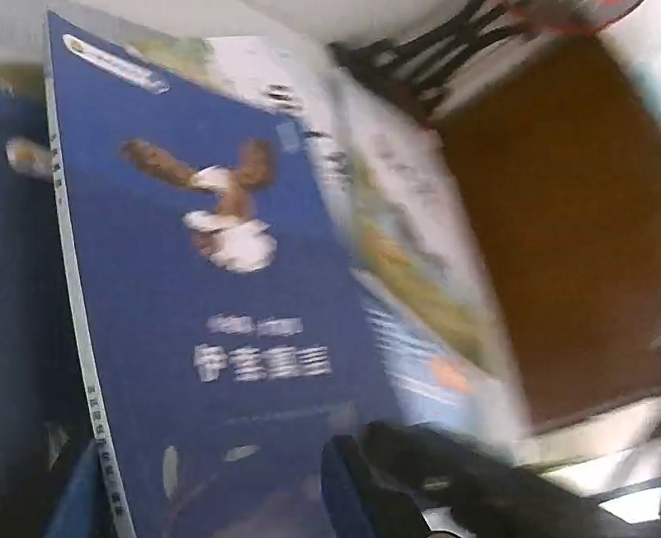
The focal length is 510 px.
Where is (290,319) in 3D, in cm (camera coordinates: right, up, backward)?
(-1.4, -1.8, -18.2)

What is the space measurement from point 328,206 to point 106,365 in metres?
0.151

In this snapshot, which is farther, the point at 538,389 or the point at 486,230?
the point at 486,230

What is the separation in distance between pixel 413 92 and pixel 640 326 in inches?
12.42

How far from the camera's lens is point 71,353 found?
0.136 meters

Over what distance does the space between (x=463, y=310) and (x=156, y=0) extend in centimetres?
30.7

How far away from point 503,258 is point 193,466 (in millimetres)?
453

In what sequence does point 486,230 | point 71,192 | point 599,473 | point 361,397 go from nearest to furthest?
1. point 71,192
2. point 361,397
3. point 486,230
4. point 599,473

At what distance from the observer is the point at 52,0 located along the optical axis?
0.210m

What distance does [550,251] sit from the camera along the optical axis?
0.482 m

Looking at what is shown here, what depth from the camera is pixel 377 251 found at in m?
0.295

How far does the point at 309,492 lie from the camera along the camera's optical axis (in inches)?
5.96

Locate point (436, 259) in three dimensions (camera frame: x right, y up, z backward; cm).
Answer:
(8.0, 0.8, -37.9)

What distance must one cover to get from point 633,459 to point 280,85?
167.7 cm

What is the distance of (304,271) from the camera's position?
0.202m

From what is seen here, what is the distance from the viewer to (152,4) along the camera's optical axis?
276mm

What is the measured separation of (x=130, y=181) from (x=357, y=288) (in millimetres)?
111

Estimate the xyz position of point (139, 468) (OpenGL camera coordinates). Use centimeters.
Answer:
(-4.5, -4.9, -11.1)

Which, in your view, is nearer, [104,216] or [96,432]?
[96,432]

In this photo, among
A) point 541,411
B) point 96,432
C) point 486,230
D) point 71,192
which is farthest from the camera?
point 486,230

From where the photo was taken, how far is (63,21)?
0.597 ft

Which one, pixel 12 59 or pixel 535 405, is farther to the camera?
pixel 535 405

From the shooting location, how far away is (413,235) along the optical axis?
1.180 feet
